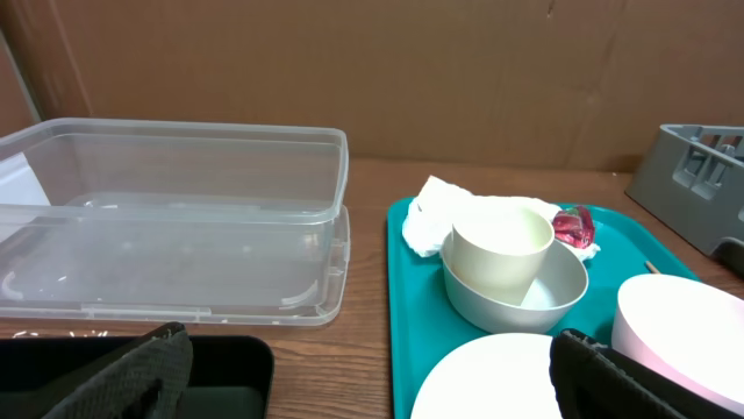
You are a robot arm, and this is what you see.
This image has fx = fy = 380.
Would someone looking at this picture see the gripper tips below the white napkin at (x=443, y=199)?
Yes.
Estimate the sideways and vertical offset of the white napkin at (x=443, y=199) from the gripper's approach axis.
Right by 83 mm, down by 114 mm.
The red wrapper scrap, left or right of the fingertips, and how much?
Right by 213 mm.
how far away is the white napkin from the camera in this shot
449 mm.
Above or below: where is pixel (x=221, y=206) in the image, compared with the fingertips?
Above.
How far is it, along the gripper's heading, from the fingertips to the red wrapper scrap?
286 mm.
